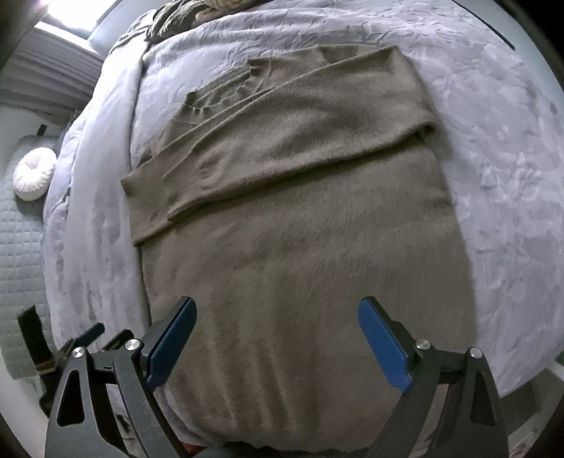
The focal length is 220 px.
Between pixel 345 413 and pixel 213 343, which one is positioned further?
pixel 213 343

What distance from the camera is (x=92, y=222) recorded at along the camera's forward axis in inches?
14.30

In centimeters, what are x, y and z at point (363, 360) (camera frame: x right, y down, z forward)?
(8.2, 11.6, 17.2)

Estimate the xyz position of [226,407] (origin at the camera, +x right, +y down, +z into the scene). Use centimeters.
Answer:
(-6.7, 22.2, 21.7)

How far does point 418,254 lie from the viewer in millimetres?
167

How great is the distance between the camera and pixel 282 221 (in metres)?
0.218

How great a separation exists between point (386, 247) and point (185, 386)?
0.325 m

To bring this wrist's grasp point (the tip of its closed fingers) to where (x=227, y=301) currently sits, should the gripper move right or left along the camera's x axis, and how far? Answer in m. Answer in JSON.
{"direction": "left", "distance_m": 0.058}

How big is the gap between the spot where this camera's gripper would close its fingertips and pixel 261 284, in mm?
91

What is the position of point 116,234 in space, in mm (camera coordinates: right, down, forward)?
(-317, -11, 337)

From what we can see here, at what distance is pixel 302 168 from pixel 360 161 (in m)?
0.061

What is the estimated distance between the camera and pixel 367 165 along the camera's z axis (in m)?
0.198

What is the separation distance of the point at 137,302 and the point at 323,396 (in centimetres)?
31.2

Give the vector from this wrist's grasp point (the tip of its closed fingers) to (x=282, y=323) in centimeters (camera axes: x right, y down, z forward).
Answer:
(0.4, 4.7, 7.4)

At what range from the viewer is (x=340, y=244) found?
19.7 cm

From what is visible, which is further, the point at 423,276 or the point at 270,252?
the point at 270,252

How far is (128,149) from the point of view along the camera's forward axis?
0.364 metres

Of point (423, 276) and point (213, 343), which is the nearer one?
point (423, 276)

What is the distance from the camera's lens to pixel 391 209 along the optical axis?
7.23 inches

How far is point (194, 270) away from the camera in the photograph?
25.6 centimetres

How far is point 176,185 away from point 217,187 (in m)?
0.090

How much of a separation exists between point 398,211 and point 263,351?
196 mm

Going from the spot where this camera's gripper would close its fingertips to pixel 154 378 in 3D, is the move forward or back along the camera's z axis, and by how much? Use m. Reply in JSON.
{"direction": "back", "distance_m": 0.068}

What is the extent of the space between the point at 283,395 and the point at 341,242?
17.6 cm

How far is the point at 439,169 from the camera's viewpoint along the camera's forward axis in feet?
0.537
